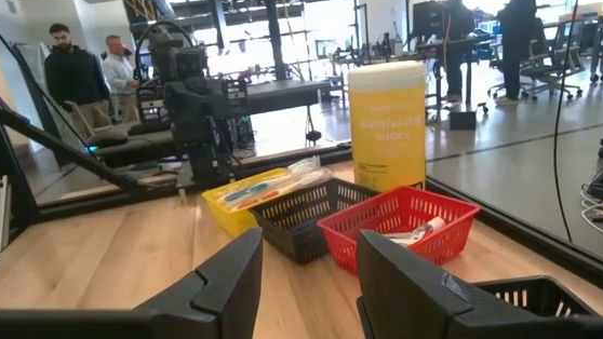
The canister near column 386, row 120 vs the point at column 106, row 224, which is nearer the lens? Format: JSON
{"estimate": "canister near column 386, row 120"}
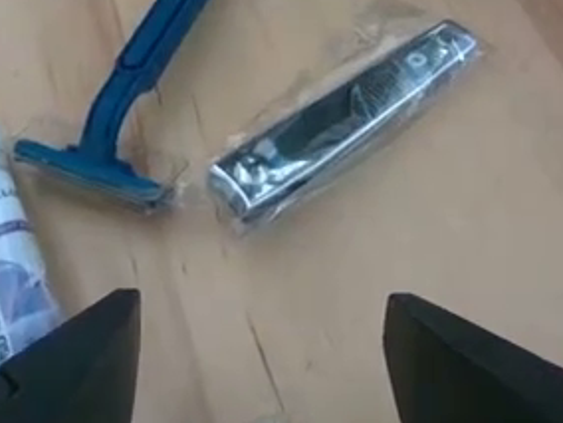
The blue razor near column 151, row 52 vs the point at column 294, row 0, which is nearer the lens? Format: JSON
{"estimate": "blue razor near column 151, row 52"}
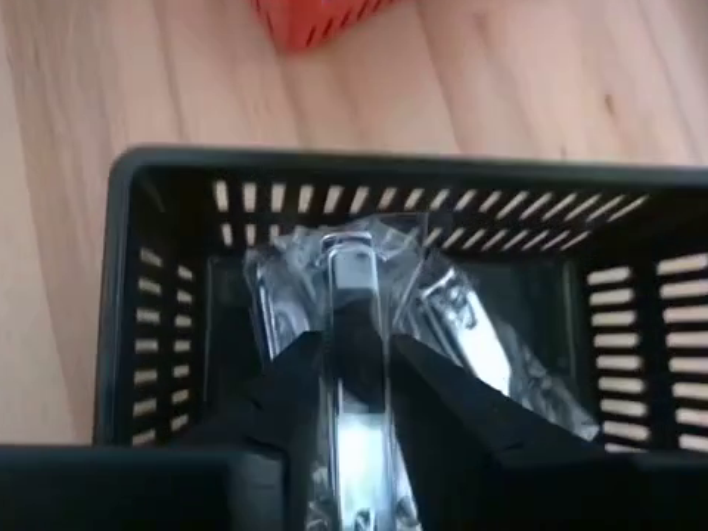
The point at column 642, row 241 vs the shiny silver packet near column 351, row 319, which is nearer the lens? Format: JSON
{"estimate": "shiny silver packet near column 351, row 319"}
